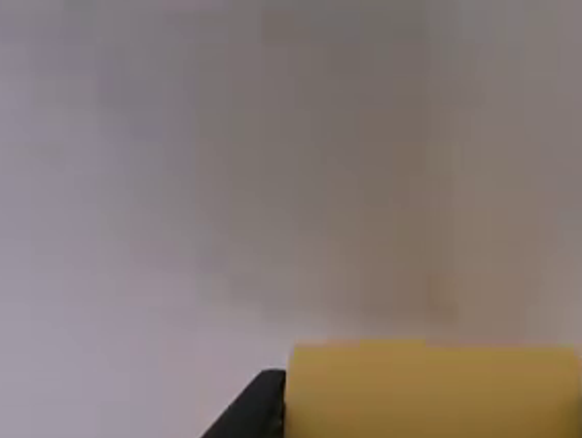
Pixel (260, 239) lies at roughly 12.7 cm from the camera.
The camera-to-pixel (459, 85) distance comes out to 10.6 cm.
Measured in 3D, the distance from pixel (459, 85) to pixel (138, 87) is 4.4 cm.
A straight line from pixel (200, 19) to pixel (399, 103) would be 2.9 cm long.
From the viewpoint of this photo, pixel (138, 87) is 11.4 cm away.
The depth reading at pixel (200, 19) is 10.6 cm.
